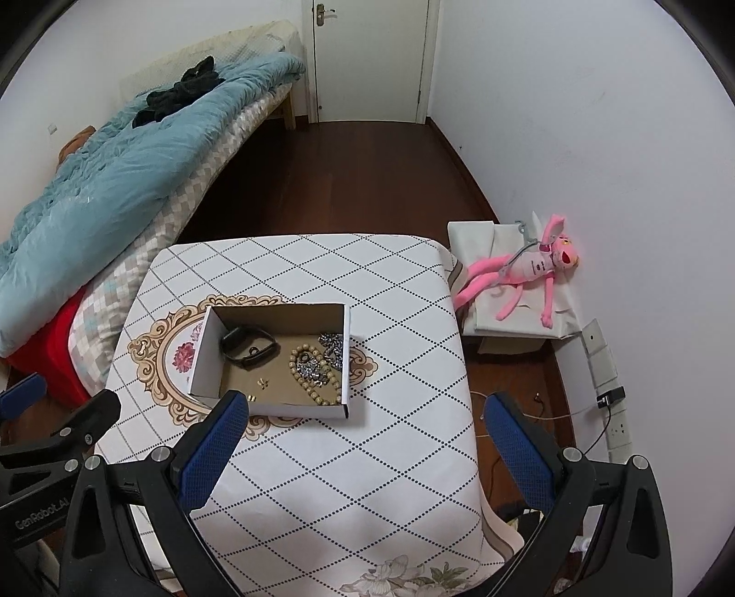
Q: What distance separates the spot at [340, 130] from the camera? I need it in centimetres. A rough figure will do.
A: 179 centimetres.
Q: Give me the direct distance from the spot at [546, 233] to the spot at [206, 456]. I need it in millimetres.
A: 885 millimetres.
